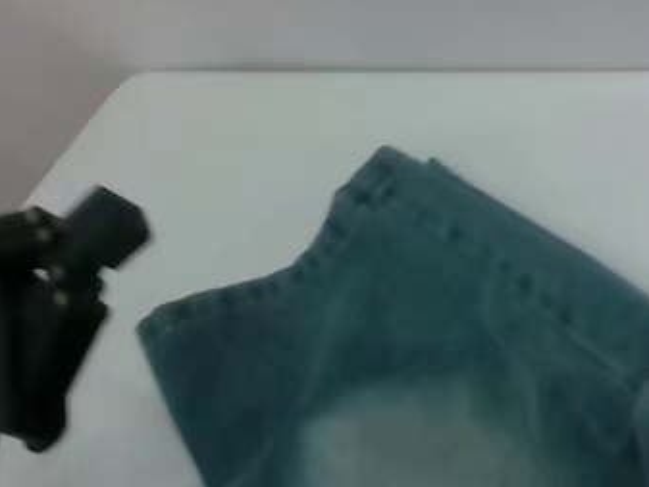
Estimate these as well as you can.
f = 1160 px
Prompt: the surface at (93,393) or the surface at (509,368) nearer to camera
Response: The surface at (509,368).

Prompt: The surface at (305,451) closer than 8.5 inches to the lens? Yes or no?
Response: No.

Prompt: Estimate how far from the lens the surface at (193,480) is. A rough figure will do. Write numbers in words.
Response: Twenty-two inches.

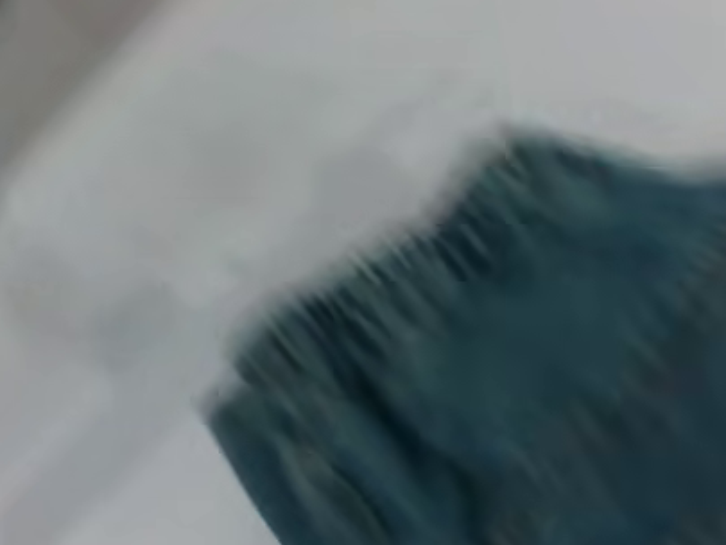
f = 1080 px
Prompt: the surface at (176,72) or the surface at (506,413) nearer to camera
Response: The surface at (506,413).

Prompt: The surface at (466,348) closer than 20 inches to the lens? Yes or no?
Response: Yes.

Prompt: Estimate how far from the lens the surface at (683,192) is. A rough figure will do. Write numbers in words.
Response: Fifteen inches.

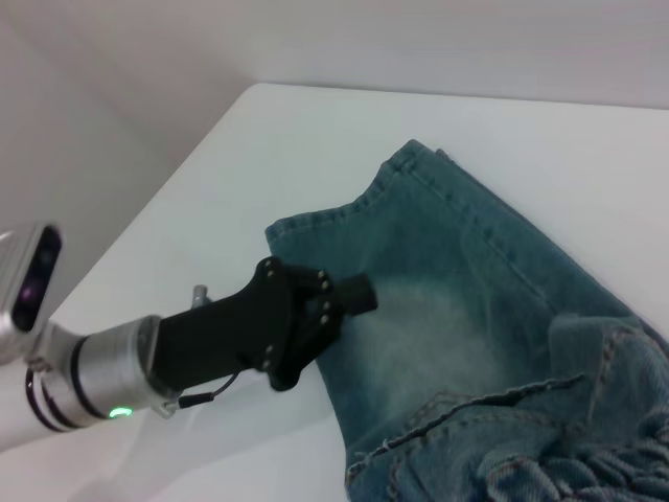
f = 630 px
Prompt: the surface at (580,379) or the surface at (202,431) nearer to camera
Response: The surface at (580,379).

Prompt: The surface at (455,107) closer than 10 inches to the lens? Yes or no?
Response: No.

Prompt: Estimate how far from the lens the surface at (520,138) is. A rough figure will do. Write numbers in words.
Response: Twenty-one inches.

